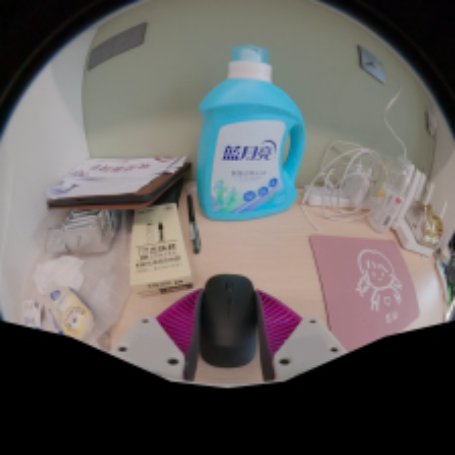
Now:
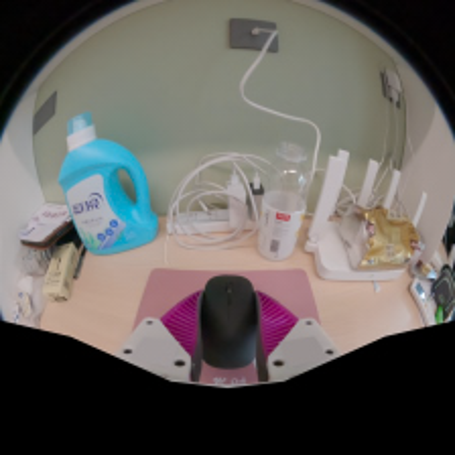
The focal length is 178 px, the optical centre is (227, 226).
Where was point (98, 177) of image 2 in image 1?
[280, 125]
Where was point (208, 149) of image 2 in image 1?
[338, 135]
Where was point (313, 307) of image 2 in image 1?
[405, 265]
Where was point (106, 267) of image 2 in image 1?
[247, 234]
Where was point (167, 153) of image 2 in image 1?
[306, 127]
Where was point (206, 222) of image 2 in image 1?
[335, 197]
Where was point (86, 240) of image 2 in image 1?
[219, 199]
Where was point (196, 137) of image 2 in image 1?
[332, 122]
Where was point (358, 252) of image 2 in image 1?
[420, 231]
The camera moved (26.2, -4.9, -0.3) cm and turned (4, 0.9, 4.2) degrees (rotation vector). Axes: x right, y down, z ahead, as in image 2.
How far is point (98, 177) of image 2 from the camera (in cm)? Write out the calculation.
Match in image 1: (280, 125)
Lens distortion: too large to triangulate
Depth ≈ 21.6 cm
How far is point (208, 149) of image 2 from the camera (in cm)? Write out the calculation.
Match in image 1: (338, 135)
Lens distortion: too large to triangulate
Depth ≈ 31.6 cm
